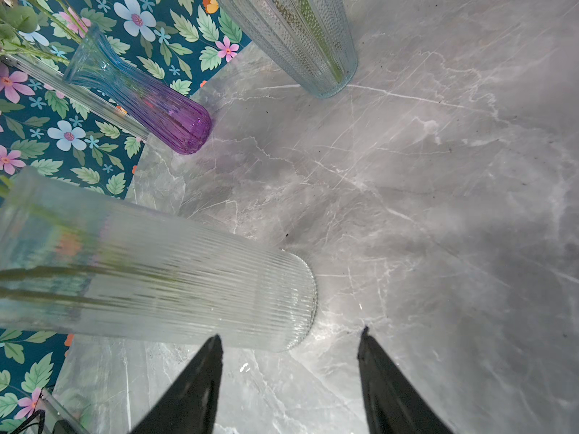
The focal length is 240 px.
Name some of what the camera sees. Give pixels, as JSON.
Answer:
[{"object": "clear vase", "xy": [150, 277]}]

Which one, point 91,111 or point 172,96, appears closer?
point 172,96

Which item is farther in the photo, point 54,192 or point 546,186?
point 546,186

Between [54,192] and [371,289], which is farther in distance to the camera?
[371,289]

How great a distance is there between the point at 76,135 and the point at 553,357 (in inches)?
40.85

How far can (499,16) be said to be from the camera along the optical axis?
20.2cm

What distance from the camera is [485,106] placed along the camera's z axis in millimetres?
186

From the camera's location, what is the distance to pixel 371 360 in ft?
0.265

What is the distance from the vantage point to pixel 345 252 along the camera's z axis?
218 millimetres

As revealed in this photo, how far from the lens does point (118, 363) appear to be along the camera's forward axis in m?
0.411

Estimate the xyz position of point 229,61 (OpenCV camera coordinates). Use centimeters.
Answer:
(-14.3, -35.2, 57.7)

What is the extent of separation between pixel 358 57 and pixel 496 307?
279mm

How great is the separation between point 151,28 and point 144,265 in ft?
2.212

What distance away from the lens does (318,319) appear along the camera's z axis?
213 millimetres

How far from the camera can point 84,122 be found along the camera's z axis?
2.472 ft

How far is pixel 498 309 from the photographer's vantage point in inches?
5.70

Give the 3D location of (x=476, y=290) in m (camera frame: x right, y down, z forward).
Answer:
(0.116, 0.043, 0.154)

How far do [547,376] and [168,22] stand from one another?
0.776 m
